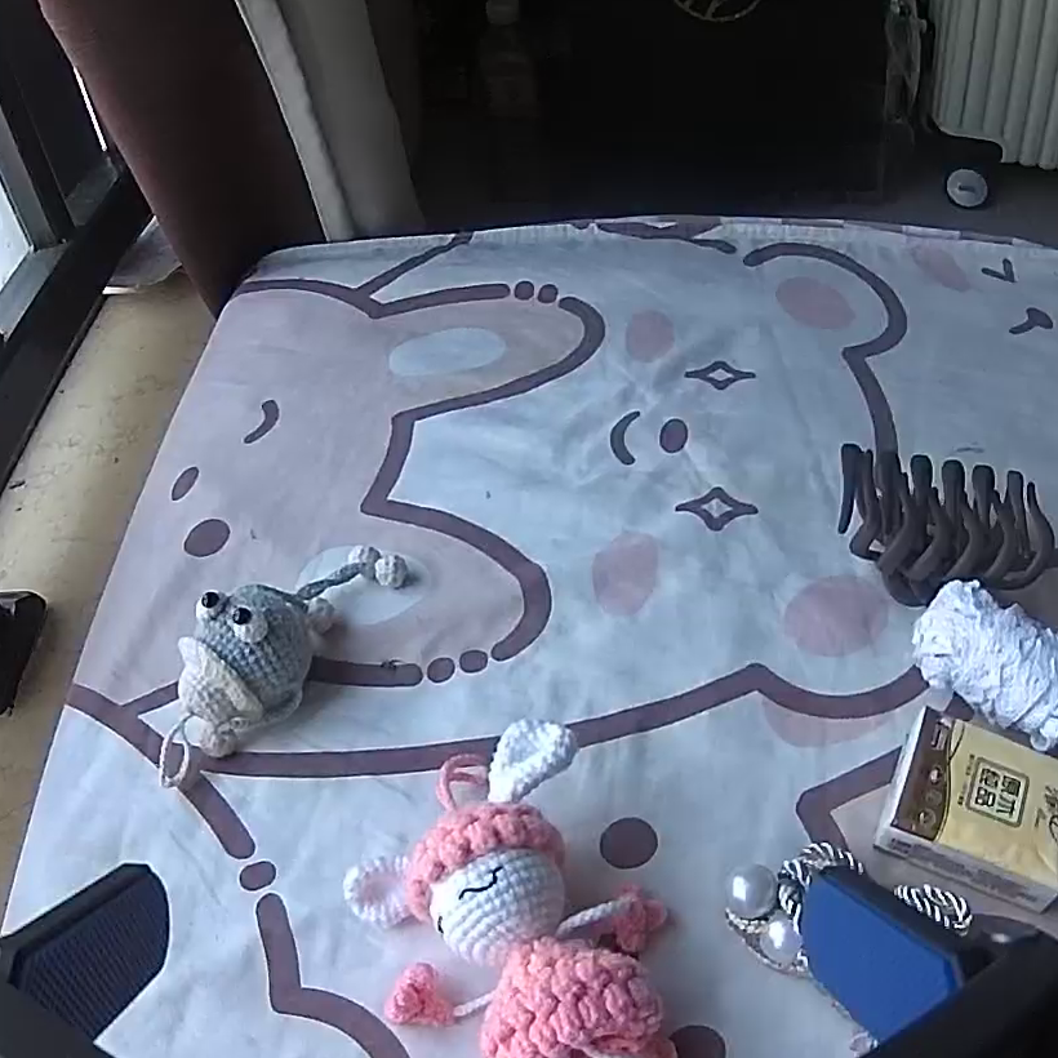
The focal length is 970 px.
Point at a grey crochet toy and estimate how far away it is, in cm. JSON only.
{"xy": [247, 654], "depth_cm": 37.8}
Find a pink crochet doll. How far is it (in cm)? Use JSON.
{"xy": [577, 1021], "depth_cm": 26.9}
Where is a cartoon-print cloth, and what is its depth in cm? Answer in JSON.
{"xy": [591, 427], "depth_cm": 48.1}
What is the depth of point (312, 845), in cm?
37.1
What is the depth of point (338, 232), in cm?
60.5
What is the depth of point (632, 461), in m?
0.464
